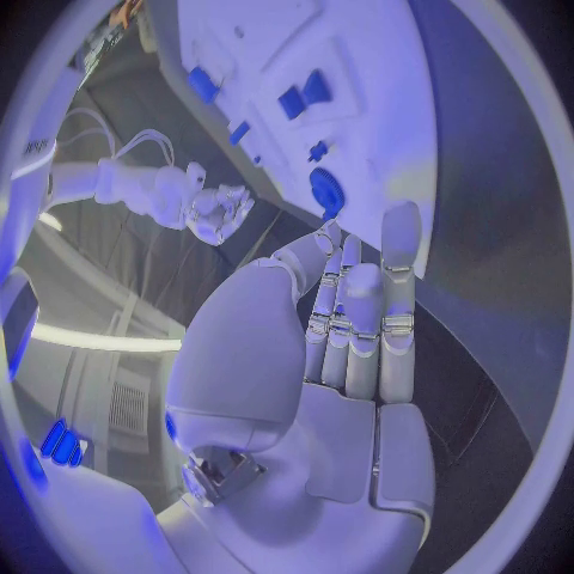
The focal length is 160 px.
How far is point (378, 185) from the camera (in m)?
0.13
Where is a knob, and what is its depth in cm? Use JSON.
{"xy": [325, 193], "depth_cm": 18.6}
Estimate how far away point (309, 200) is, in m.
0.27
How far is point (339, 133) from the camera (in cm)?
11.9
